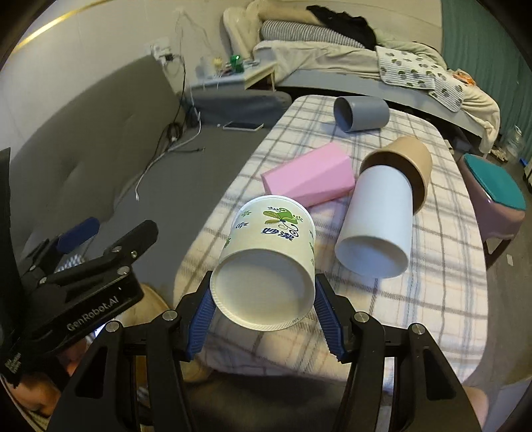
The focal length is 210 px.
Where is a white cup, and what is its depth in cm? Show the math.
Position in the image: (263, 288)
Edge pixels: (218, 262), (313, 263)
Size in the image = √((313 − 218)² + (263 − 262)²) = 95 px
Actual size ≈ 4.6 cm
Distance from the camera = focal length × actual size / size in the image = 210 × 4.6 / 95 = 10.2 cm
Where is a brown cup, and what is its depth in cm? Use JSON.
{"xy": [407, 153], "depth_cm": 17.0}
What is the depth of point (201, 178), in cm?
62.2
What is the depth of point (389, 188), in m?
0.165
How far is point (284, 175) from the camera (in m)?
0.212
